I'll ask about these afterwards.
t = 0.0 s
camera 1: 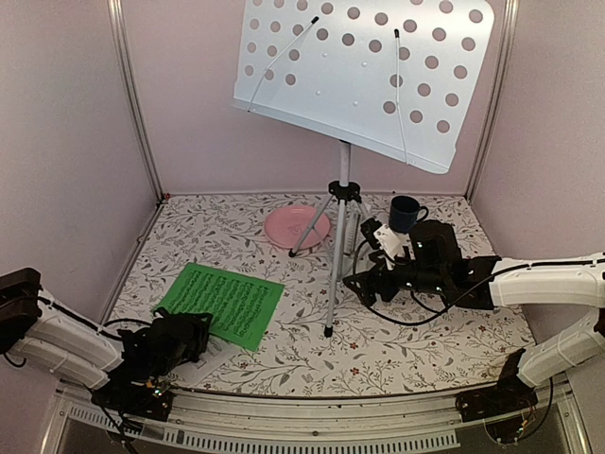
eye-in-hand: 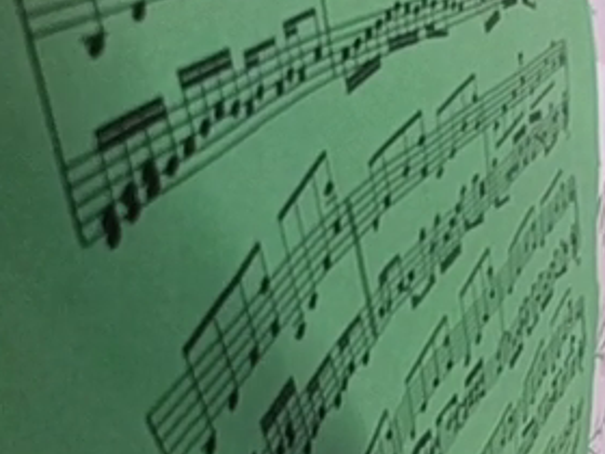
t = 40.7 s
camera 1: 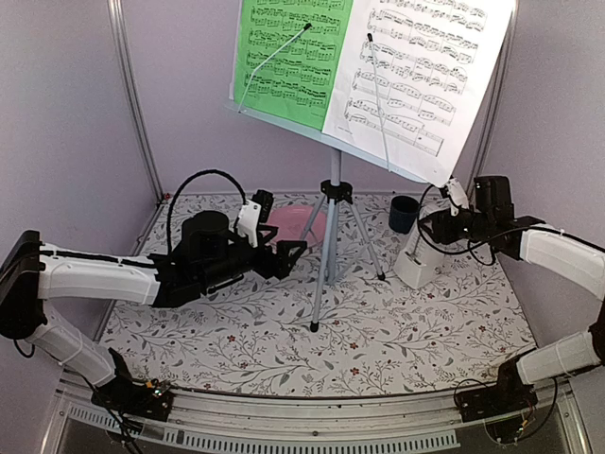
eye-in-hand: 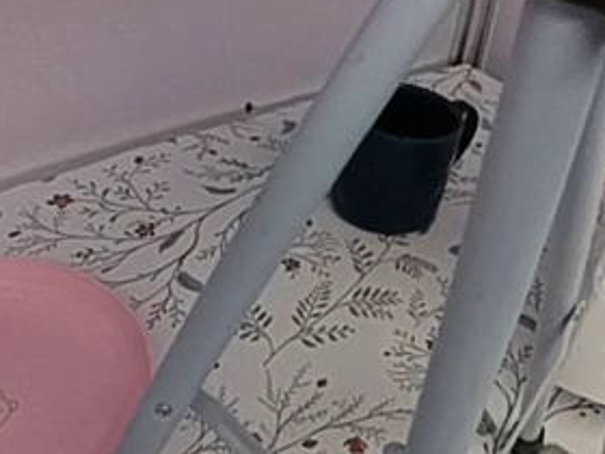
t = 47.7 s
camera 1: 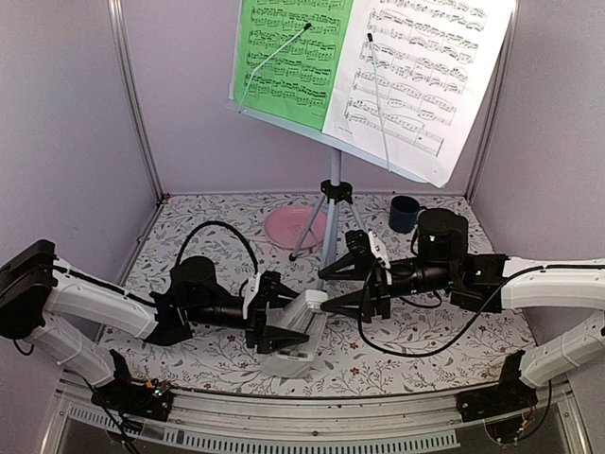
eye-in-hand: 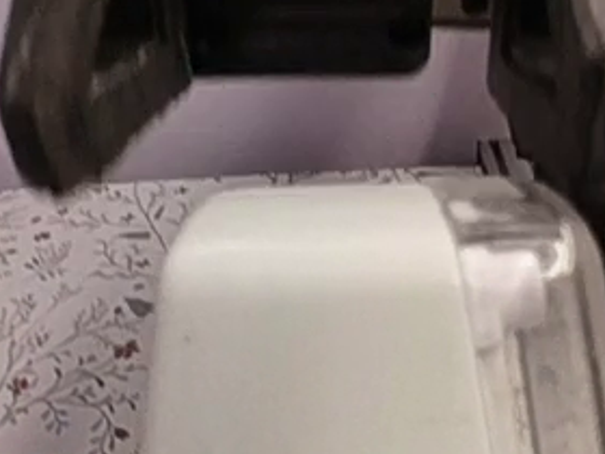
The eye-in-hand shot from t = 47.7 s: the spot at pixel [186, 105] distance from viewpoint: 71.4 cm
